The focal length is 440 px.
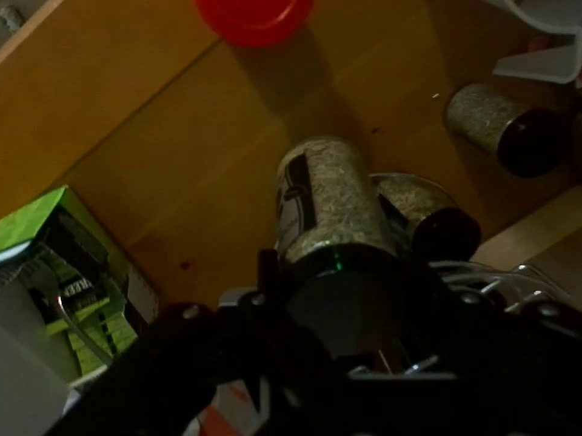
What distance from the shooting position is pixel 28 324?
0.322 m

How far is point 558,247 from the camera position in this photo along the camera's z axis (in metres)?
0.404

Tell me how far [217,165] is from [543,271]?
0.951 feet

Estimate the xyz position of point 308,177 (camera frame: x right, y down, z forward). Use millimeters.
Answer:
(7, -16, 176)

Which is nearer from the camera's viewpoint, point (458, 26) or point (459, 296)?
point (459, 296)

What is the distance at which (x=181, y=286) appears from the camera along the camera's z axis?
40.7cm

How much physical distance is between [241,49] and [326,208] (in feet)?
0.661

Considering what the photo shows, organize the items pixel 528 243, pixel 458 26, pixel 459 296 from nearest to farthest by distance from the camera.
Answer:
pixel 459 296
pixel 458 26
pixel 528 243

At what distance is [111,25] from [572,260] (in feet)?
1.325

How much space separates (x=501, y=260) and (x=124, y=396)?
1.333 feet

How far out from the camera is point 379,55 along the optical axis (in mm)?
337

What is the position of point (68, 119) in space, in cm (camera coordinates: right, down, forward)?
(-16.3, -7.2, 31.6)

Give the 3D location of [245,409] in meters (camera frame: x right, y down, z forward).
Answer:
(-0.038, 0.159, 0.367)

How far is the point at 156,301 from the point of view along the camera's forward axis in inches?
15.58

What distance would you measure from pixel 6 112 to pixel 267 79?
189 millimetres

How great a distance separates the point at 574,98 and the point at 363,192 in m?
0.313

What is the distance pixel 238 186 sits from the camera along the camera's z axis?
14.49 inches

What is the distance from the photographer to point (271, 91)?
33.4cm

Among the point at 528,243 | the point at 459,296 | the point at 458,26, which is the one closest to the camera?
the point at 459,296

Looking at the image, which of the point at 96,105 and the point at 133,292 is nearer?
the point at 96,105

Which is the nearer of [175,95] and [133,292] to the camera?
[175,95]

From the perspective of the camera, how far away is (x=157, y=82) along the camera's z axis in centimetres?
31.5

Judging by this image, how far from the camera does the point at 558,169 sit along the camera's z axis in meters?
0.422
